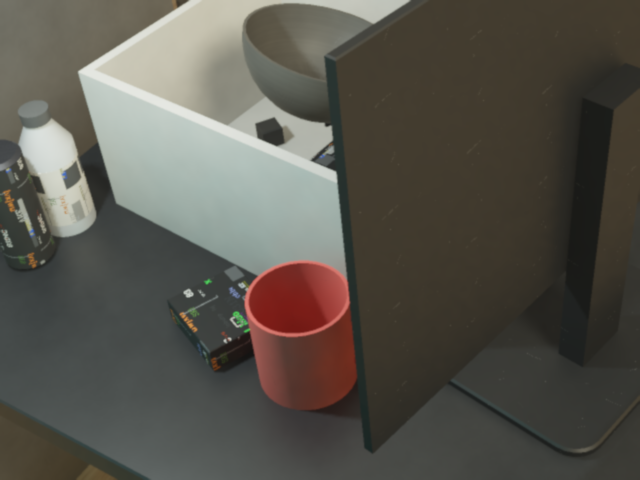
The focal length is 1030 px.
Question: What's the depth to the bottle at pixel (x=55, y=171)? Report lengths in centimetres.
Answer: 104.3cm.

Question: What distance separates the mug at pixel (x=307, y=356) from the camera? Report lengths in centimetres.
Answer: 84.9cm.

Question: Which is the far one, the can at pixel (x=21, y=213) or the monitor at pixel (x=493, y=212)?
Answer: The can.

